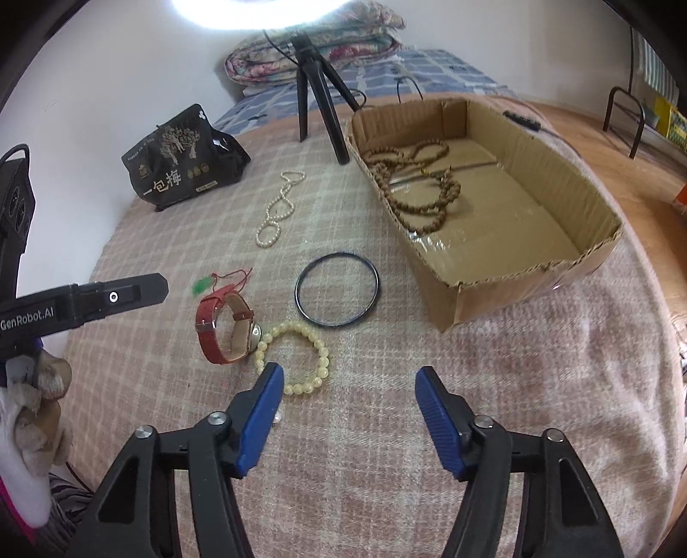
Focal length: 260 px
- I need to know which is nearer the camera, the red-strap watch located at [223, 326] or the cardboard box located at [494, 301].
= cardboard box
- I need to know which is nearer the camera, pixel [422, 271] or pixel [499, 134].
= pixel [422, 271]
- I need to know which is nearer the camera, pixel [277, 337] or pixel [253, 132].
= pixel [277, 337]
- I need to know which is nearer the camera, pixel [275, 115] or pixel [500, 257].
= pixel [500, 257]
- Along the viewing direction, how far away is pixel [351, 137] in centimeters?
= 23.0
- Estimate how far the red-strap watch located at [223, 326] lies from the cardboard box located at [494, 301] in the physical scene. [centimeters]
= 21.7
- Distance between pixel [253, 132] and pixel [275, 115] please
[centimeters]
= 11.7
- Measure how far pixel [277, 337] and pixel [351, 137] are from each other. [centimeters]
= 20.4
